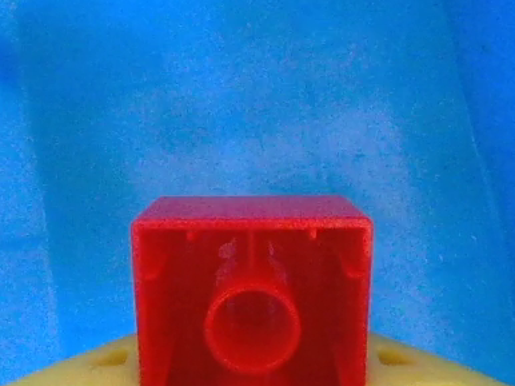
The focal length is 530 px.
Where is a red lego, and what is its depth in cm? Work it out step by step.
Location: (251, 285)
Edge pixels: (139, 342), (366, 342)
Apparent size = 366 − 139 = 227 px
Physical size ≈ 2.8 cm
Distance = focal length × physical size ÷ apparent size = 530 × 2.8 ÷ 227 = 6.5 cm
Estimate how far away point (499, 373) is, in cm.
13.6
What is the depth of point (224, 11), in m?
0.151
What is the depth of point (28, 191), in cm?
15.2
